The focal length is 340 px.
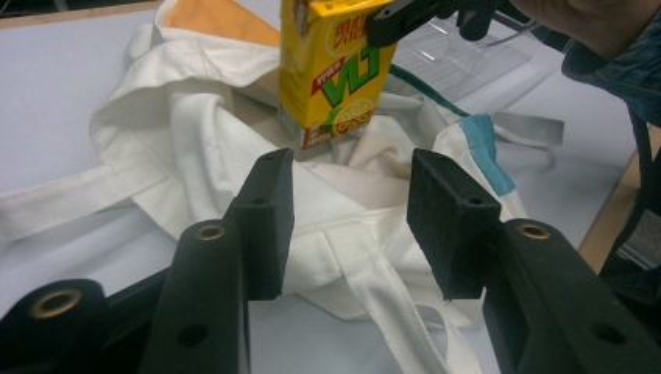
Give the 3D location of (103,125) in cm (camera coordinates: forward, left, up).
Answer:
(20.6, 13.9, 3.8)

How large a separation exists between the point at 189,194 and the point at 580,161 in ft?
1.356

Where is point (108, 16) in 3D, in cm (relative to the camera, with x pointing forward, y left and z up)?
(38.3, 25.4, 19.5)

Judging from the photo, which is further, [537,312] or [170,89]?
[170,89]

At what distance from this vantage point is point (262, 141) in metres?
0.206

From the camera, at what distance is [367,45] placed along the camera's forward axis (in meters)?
0.208

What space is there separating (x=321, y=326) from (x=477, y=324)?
10.8 centimetres

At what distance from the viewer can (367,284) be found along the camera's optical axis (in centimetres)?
16.0

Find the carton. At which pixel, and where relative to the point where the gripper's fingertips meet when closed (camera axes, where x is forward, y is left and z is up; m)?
(331, 70), offset (0.101, 0.004, 0.067)

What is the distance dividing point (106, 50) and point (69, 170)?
6.51 inches

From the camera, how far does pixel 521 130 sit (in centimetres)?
33.1

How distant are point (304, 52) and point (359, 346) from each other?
7.03 inches

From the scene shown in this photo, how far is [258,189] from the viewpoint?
0.086 m

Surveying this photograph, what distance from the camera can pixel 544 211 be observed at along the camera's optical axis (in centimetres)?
31.6

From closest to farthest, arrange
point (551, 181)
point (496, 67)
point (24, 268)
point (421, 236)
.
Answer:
point (421, 236) < point (24, 268) < point (551, 181) < point (496, 67)

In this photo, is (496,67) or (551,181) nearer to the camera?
(551,181)

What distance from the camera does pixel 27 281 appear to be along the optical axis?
0.191 meters

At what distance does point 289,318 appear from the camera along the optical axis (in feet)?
0.677
